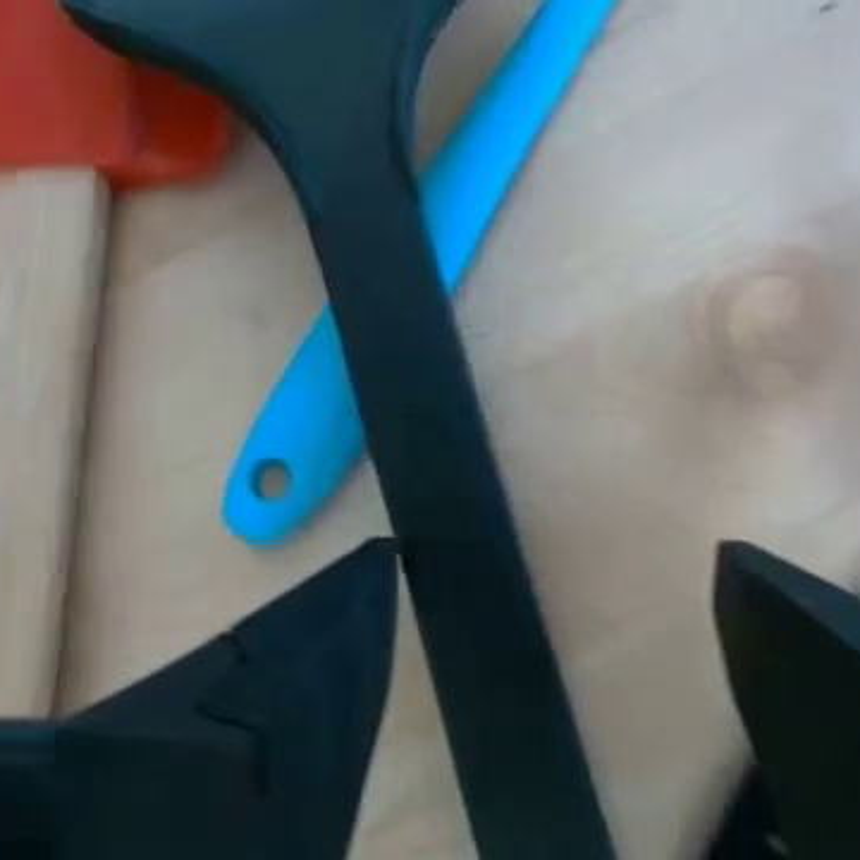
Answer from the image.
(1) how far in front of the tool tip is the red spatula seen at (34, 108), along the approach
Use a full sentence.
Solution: The forward offset of the red spatula seen at (34, 108) from the gripper's fingertips along the gripper's axis is 5.2 centimeters.
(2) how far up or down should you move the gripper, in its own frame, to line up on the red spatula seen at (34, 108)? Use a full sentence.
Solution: For the arm to point straight at the red spatula seen at (34, 108), its up/down shift in the tool frame is 6.4 centimeters up.
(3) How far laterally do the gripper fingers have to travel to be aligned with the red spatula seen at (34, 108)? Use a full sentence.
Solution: To be in line with the red spatula seen at (34, 108), the fingertips should slide 9.1 centimeters to the left.
